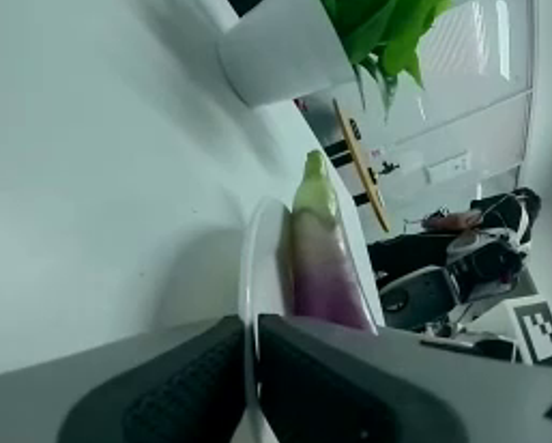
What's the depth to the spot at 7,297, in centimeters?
Around 7 cm.

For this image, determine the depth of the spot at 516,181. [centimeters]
Around 355 cm.

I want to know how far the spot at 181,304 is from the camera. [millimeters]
Around 135 mm.

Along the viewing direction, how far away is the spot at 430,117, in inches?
Around 103 in.

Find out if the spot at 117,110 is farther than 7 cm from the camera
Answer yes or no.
Yes.

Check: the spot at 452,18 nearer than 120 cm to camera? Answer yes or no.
No.

